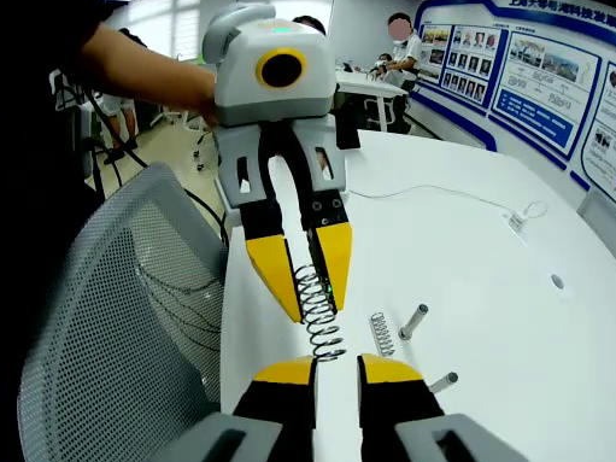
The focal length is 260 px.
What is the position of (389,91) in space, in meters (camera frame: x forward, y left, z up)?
(1.888, -0.677, 1.230)

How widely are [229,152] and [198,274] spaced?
8.24 inches

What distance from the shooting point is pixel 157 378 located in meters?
0.188

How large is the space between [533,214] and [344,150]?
1.895 feet

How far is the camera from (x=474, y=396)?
193 mm

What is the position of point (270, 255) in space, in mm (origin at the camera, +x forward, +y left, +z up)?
(139, 21, -13)

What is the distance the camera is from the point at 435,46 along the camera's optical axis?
276.3 centimetres

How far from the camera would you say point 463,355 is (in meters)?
0.235

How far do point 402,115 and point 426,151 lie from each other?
6.508ft

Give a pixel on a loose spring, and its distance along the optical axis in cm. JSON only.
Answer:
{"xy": [382, 332], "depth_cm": 26.6}

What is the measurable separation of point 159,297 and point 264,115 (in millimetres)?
218

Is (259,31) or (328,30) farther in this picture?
(328,30)

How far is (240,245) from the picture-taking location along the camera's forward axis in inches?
14.33

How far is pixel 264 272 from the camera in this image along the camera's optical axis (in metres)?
0.138

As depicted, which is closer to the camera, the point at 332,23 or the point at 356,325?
the point at 356,325

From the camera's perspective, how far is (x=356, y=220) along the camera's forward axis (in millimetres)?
423

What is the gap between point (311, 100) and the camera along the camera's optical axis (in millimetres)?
147

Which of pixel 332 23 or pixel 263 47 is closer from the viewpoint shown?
pixel 263 47
